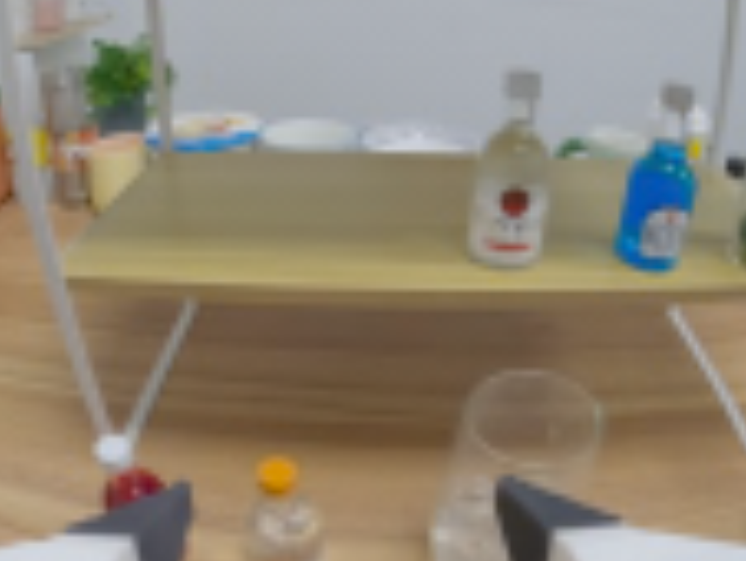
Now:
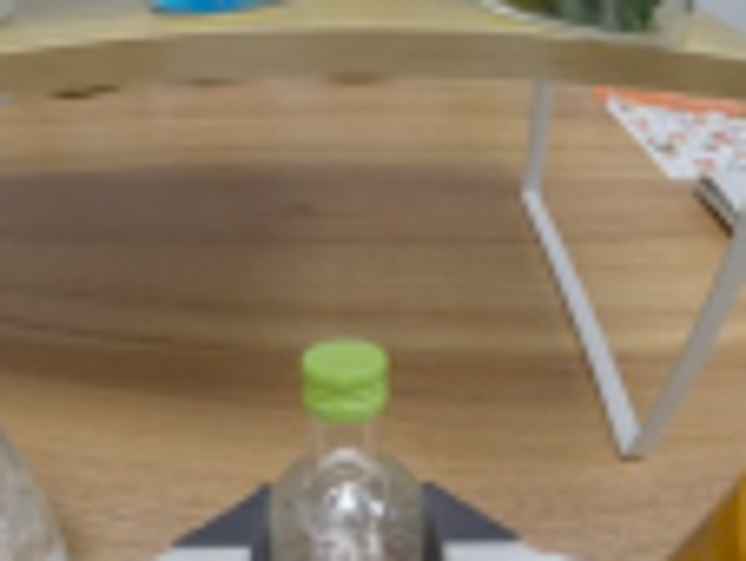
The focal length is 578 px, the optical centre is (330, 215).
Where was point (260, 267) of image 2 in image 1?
[538, 367]
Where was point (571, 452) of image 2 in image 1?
[726, 454]
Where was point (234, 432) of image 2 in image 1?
[570, 463]
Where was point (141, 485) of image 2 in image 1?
hidden
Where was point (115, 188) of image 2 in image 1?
[400, 308]
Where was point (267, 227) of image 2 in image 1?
[529, 340]
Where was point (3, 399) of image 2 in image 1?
[414, 464]
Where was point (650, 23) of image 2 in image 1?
out of view
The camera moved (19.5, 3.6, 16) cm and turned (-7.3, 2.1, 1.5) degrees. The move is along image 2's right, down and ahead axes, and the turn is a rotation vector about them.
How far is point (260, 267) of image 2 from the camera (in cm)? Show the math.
Match in image 1: (538, 367)
Lens distortion: too large to triangulate
Depth by eye ≈ 30.2 cm
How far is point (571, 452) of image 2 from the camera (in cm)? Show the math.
Match in image 1: (726, 454)
Lens distortion: too large to triangulate
Depth by eye ≈ 19.8 cm
